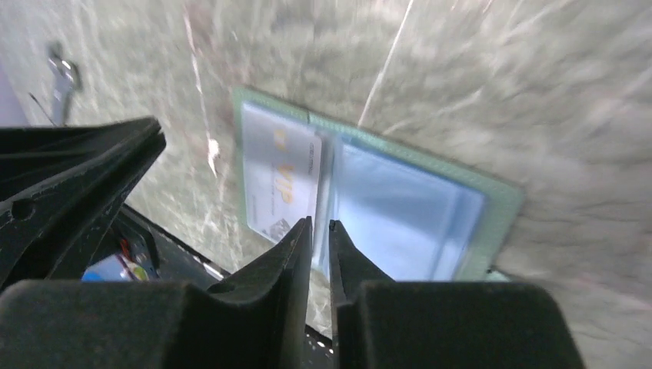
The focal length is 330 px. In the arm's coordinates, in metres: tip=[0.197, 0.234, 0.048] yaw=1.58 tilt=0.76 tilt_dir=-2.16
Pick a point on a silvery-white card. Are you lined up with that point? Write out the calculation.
Silvery-white card: pixel (281, 144)
Spot straight below the gripper: (352, 201)
Gap right in the picture ≈ -0.052 m
Gap up in the picture ≈ 0.018 m
Picture right, in the arm's axes = (cos(yaw), sin(yaw)) = (cos(1.58), sin(1.58)) = (-0.009, 1.000)
Picture up, in the arm's axes = (-sin(yaw), cos(yaw)) = (-1.000, -0.009)
Move = gap right · picture right + gap up · picture up = -0.052 · (-0.009, 1.000) + 0.018 · (-1.000, -0.009) = (-0.018, -0.052) m
Goal = tip + move = (0.197, 0.234) + (-0.018, -0.052) = (0.179, 0.182) m
Distance to move = √((-0.018)² + (-0.052)²) = 0.055 m
Lined up (within 0.02 m)? 0.055 ≥ 0.02, so no
